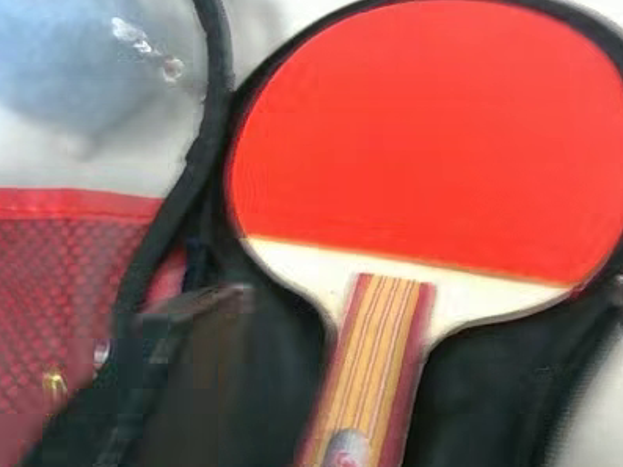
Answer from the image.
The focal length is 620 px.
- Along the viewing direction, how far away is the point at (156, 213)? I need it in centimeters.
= 21.9
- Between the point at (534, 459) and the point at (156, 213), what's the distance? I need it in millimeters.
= 145
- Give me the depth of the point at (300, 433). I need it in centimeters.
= 17.5
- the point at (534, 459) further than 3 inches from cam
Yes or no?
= yes
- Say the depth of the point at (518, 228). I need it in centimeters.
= 19.7
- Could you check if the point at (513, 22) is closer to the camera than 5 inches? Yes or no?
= no
